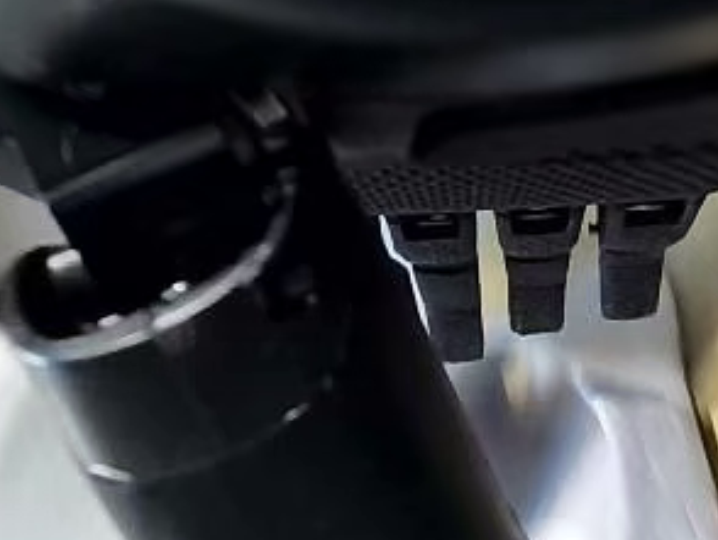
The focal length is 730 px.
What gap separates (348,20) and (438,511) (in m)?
0.041

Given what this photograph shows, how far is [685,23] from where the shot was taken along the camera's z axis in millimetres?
48

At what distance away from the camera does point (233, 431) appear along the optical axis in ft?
0.188

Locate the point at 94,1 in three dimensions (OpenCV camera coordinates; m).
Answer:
(-0.016, -0.016, 0.052)

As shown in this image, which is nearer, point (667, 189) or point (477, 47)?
point (477, 47)

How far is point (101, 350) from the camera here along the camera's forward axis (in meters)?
0.056

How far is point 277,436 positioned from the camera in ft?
0.189

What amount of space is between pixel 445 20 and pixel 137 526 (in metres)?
0.047

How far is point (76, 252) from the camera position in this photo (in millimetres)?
62

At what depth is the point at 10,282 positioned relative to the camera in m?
0.065

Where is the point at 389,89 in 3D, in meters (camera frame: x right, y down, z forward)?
(0.002, -0.012, 0.054)

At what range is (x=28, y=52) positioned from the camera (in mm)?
56

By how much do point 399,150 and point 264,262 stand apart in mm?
15

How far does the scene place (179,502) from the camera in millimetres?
60

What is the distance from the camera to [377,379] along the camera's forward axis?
61 mm

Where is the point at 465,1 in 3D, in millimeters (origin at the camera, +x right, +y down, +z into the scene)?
(7, -16, 49)

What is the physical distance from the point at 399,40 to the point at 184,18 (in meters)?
0.014
